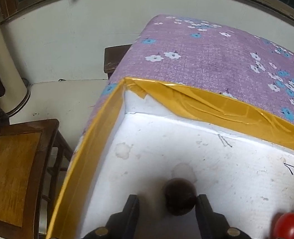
does the camera sit more than 60 mm from the dark fruit at (179, 196)
(A) Yes
(B) No
A
How far does the camera sit from the spot at (178, 142)?
(A) 155 mm
(B) 493 mm
(C) 276 mm
(D) 879 mm
A
Which sits further from the lens, the spot at (22, 140) or the spot at (153, 210)?
(A) the spot at (22, 140)
(B) the spot at (153, 210)
A
Which of the two, the spot at (283, 90) or the spot at (170, 201), is further from the camera?
(A) the spot at (170, 201)
(B) the spot at (283, 90)
B
So how far away from us is the spot at (37, 59) in this picture?
(A) 1308 mm
(B) 11046 mm
(C) 5424 mm
(D) 2663 mm
A
The spot at (170, 151) — depth?
(A) 148 mm
(B) 426 mm
(C) 251 mm
A
The dark fruit at (179, 196) is how far from the spot at (153, 210)?
(A) 26 mm
(B) 3 mm
(C) 7 mm
(D) 13 mm
A
